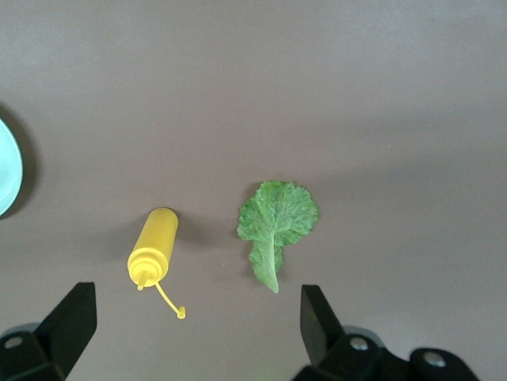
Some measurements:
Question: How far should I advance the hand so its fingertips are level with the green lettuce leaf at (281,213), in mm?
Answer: around 355 mm

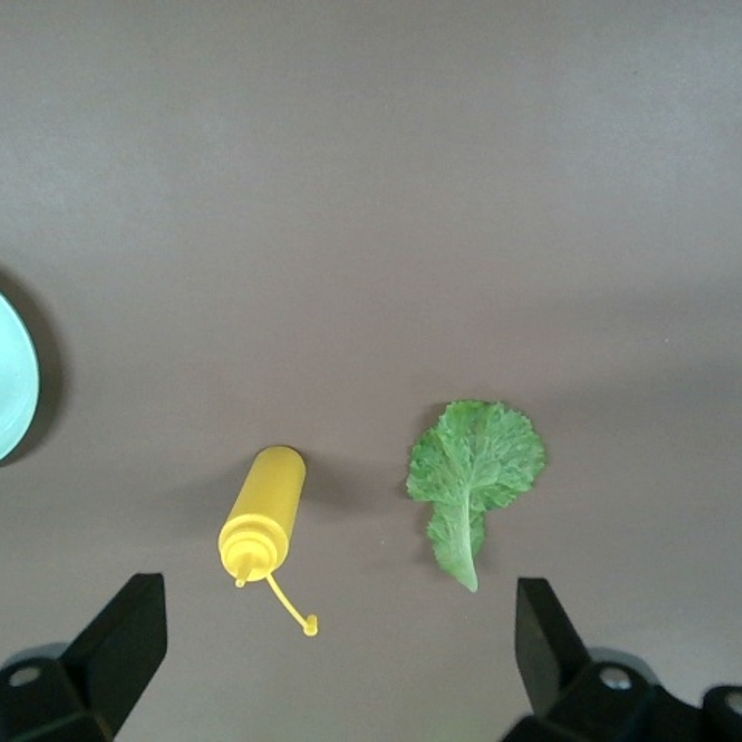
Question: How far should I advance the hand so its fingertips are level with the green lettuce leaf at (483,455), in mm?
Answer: around 354 mm

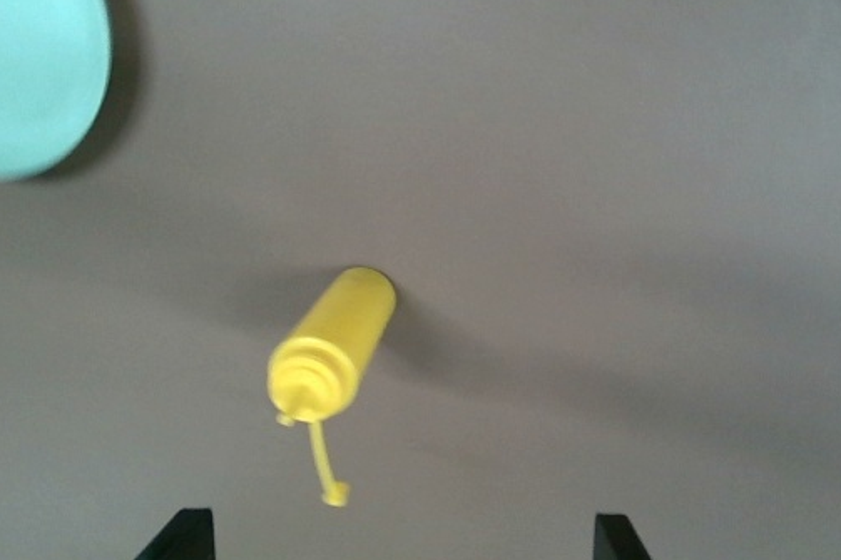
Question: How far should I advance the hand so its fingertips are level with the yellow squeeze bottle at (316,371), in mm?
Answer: around 187 mm

